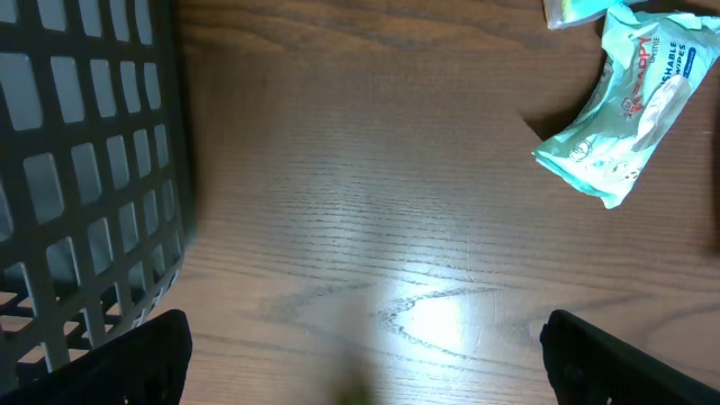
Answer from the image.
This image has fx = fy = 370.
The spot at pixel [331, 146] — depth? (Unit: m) 0.272 meters
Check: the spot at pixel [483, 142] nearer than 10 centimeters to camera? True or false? false
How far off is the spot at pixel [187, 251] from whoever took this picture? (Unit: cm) 31.3 centimeters
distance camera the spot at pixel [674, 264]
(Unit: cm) 27.6 centimeters
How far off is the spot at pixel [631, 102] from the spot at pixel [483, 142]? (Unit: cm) 8.8 centimeters
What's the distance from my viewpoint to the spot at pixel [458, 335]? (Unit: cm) 31.4 centimeters
